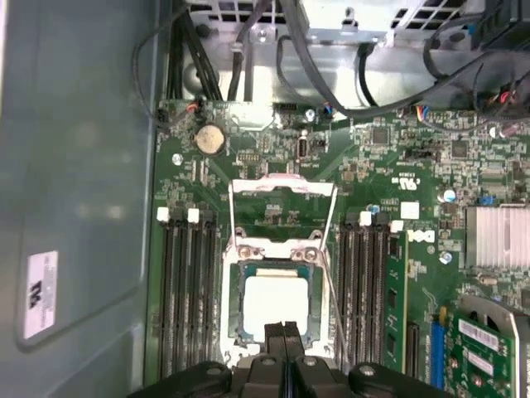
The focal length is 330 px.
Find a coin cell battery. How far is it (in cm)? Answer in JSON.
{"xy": [209, 138], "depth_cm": 23.2}
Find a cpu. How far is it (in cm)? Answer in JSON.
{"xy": [277, 301], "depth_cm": 22.3}
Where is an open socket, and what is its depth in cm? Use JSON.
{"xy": [233, 290], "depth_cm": 23.1}
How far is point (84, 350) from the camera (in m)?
0.156
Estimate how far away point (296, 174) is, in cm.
22.3
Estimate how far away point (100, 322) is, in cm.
17.1
